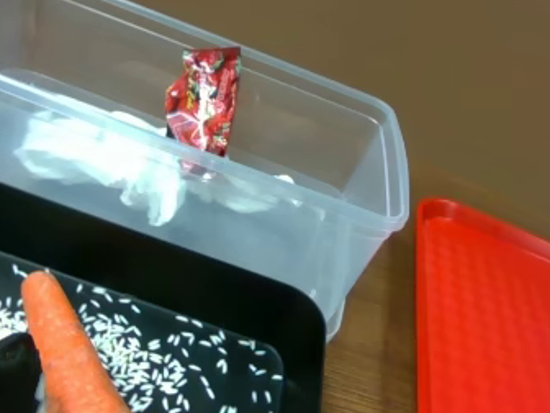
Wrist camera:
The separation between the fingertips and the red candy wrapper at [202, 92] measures 0.34 metres.
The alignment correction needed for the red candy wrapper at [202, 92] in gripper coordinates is 0.08 metres to the left and 0.05 metres down.
